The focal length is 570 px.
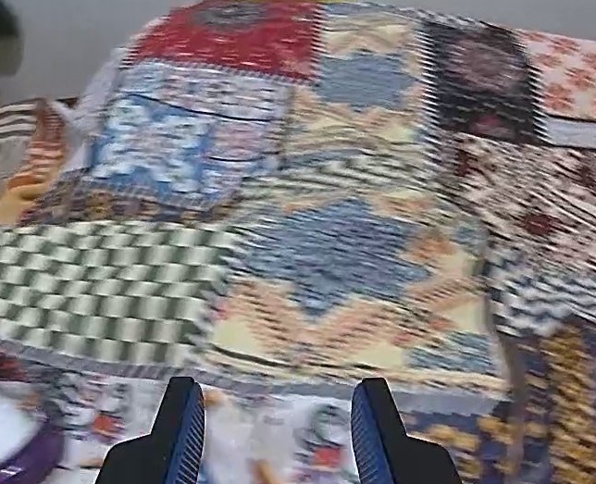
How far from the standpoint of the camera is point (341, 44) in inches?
28.64

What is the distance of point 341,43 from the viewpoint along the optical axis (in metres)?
0.73

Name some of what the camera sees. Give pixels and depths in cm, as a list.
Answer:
- patchwork bedspread (335, 246): 37.9 cm

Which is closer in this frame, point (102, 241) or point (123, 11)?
point (102, 241)

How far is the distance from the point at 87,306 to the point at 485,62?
0.57 metres

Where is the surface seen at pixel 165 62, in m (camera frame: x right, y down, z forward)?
(-0.164, -0.225, 0.678)

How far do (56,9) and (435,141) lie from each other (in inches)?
53.55

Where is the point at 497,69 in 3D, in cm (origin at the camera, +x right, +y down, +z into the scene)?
(25.6, -22.0, 67.8)

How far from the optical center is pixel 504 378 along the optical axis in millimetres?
290

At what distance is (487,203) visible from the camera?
57.1 centimetres

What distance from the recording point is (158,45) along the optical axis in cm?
70.1

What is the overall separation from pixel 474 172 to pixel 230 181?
263 millimetres

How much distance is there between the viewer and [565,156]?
0.61m

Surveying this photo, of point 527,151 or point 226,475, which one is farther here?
point 527,151

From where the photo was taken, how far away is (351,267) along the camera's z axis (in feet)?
1.23

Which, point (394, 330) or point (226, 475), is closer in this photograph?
point (226, 475)

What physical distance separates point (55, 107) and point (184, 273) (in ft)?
2.53

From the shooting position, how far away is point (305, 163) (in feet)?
1.94
